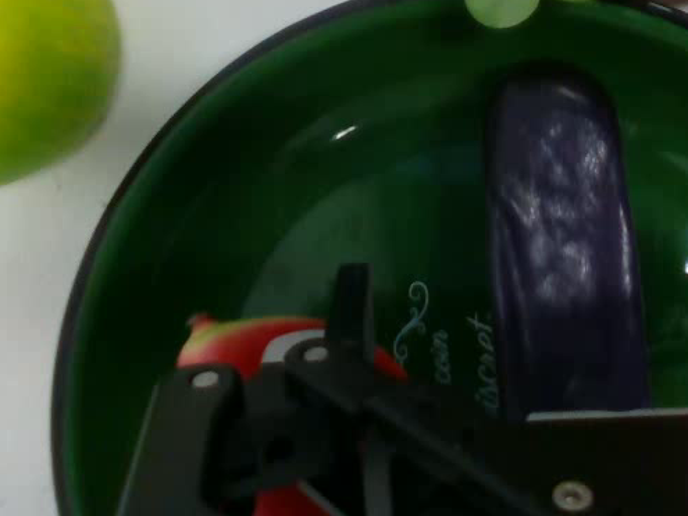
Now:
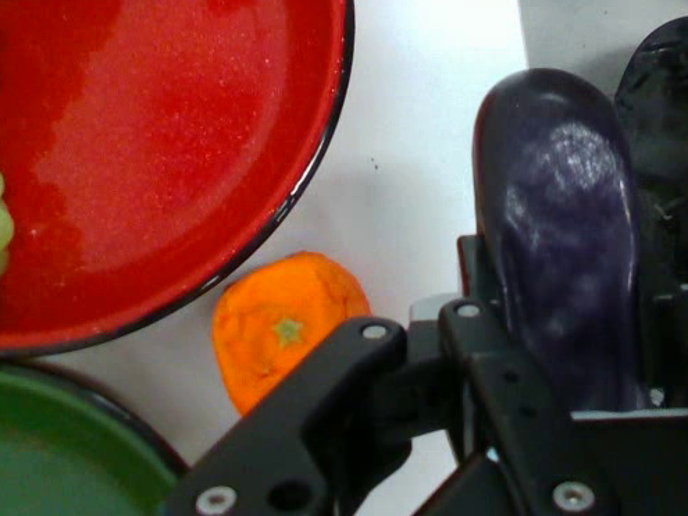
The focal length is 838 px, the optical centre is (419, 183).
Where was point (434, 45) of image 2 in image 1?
out of view
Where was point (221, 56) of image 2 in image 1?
out of view
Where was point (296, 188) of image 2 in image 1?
out of view
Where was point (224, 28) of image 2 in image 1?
out of view
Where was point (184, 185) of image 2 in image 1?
out of view
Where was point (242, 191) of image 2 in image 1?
out of view
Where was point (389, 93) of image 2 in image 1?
out of view
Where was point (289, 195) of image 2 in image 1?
out of view
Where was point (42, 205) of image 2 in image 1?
out of view
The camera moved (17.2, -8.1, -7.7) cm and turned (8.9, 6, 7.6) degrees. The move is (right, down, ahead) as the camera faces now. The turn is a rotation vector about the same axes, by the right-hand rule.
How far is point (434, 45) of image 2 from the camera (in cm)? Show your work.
Same point in image 1: out of view, so can't triangulate
Depth ≈ 34.5 cm
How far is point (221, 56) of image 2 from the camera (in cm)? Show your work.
Same point in image 1: out of view, so can't triangulate
Depth ≈ 34.4 cm
